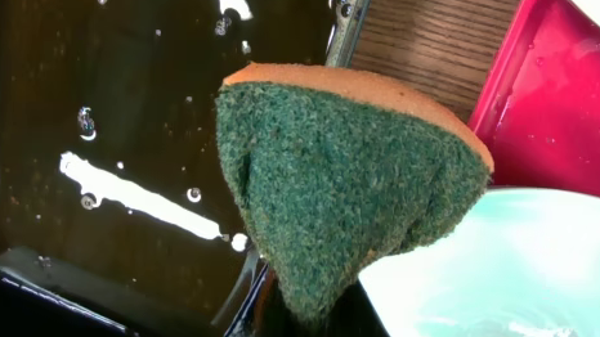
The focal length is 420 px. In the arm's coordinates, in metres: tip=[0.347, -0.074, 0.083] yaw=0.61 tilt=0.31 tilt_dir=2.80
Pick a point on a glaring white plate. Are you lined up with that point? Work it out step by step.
Glaring white plate: at (560, 277)
Where the gripper would land: (346, 164)
Offset right in the picture: about 0.086 m
Offset up in the picture: about -0.037 m
Picture right, in the arm's axes = (cos(yaw), sin(yaw)) = (cos(0.61), sin(0.61)) = (0.820, 0.573)
Picture up, in the arm's axes = (-sin(yaw), cos(yaw)) = (-0.573, 0.820)
Move = offset right * picture right + offset up * picture up = 0.086 * (0.820, 0.573) + (-0.037) * (-0.573, 0.820) = (0.092, 0.019) m
Target = tip + move = (0.347, -0.074) + (0.092, 0.019) = (0.439, -0.055) m
Distance to move = sqrt(0.092^2 + 0.019^2) = 0.094 m
Lined up (within 0.02 m)? 0.094 >= 0.02, so no
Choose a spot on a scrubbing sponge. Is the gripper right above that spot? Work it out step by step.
Scrubbing sponge: at (357, 167)
Where the gripper would land: (346, 164)
Offset right in the picture: about 0.012 m
Offset up in the picture: about 0.031 m
Picture right, in the arm's axes = (cos(yaw), sin(yaw)) = (cos(0.61), sin(0.61)) = (0.820, 0.573)
Picture up, in the arm's axes = (-sin(yaw), cos(yaw)) = (-0.573, 0.820)
Move = offset right * picture right + offset up * picture up = 0.012 * (0.820, 0.573) + 0.031 * (-0.573, 0.820) = (-0.008, 0.032) m
Target = tip + move = (0.347, -0.074) + (-0.008, 0.032) = (0.339, -0.042) m
Distance to move = sqrt((-0.008)^2 + 0.032^2) = 0.033 m
Lined up (within 0.02 m)? 0.033 >= 0.02, so no
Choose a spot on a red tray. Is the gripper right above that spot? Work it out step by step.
Red tray: at (595, 125)
Where the gripper would land: (346, 164)
Offset right in the picture: about 0.097 m
Offset up in the picture: about 0.021 m
Picture right, in the arm's axes = (cos(yaw), sin(yaw)) = (cos(0.61), sin(0.61)) = (0.820, 0.573)
Picture up, in the arm's axes = (-sin(yaw), cos(yaw)) = (-0.573, 0.820)
Move = offset right * picture right + offset up * picture up = 0.097 * (0.820, 0.573) + 0.021 * (-0.573, 0.820) = (0.068, 0.073) m
Target = tip + move = (0.347, -0.074) + (0.068, 0.073) = (0.415, -0.001) m
Distance to move = sqrt(0.068^2 + 0.073^2) = 0.100 m
Lined up (within 0.02 m)? 0.100 >= 0.02, so no
